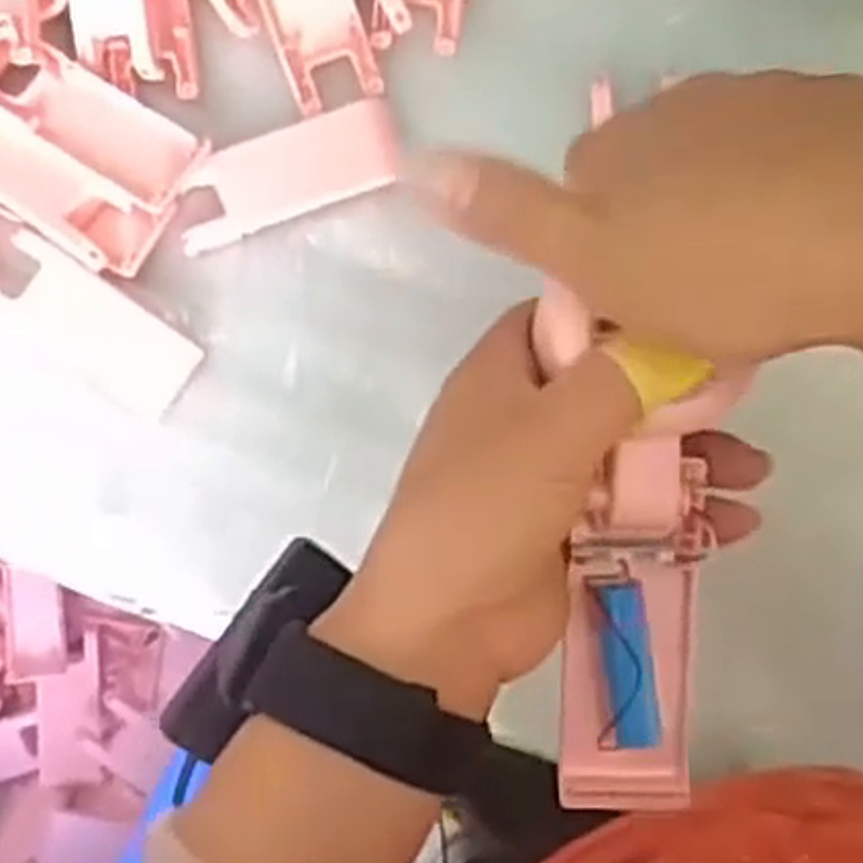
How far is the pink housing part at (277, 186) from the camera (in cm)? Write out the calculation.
Edges: (183, 235), (399, 155)
Physical span ≈ 10.1 cm
Span in the image = √((399 - 183)² + (235 - 155)²) = 230 px
Focal length ≈ 1310 px
Depth = focal length × physical span / span in the image = 1310 × 10.1 / 230 = 57.5 cm
